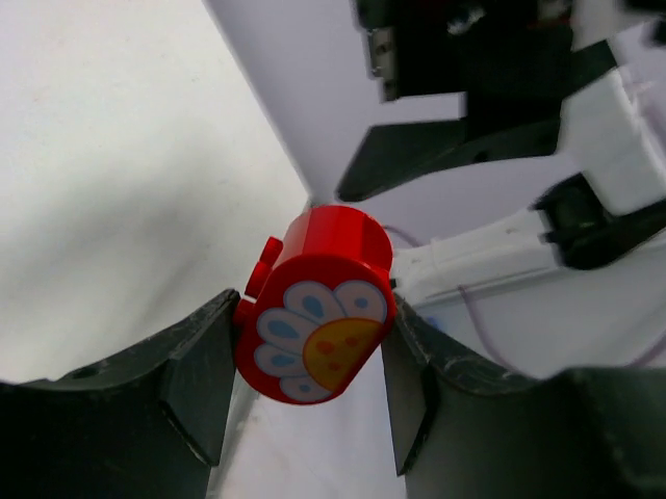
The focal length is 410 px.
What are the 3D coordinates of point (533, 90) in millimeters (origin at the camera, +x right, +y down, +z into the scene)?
(104, -81, 202)

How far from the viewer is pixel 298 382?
0.431 feet

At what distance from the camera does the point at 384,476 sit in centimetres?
65.1

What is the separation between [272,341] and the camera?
123 millimetres

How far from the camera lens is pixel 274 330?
0.121 metres

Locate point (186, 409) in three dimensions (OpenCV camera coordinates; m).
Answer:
(-0.031, 0.035, 0.090)

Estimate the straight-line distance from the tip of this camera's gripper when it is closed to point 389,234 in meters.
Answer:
0.740

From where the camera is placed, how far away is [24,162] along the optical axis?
0.281 meters

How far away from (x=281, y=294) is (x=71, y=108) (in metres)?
0.315

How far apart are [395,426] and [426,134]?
0.146m

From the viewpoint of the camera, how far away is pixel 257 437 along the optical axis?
16.15 inches

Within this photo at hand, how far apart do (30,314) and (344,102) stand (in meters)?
0.602

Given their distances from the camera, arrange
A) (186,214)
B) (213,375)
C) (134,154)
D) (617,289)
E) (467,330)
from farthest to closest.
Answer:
(467,330) → (617,289) → (186,214) → (134,154) → (213,375)

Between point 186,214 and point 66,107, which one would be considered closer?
point 66,107

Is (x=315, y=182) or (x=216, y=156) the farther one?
(x=315, y=182)

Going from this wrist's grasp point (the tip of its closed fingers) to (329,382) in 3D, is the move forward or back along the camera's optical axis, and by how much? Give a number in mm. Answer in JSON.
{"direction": "back", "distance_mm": 19}

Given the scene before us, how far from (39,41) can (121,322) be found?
231 millimetres

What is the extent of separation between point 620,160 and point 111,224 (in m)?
0.437

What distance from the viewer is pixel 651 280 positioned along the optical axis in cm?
63.6

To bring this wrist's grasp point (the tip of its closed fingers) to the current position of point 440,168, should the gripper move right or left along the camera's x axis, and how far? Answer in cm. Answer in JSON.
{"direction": "right", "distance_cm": 6.1}

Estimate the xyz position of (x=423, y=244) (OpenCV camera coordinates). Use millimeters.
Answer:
(208, -19, 871)

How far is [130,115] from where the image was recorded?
382 millimetres

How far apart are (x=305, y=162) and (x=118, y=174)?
1.368ft

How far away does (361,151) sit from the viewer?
0.208 m

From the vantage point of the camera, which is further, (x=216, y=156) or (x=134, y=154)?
(x=216, y=156)

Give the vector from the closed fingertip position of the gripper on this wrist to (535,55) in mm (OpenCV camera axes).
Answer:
(106, -112, 45)

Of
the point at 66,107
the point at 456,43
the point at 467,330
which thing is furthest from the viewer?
the point at 467,330
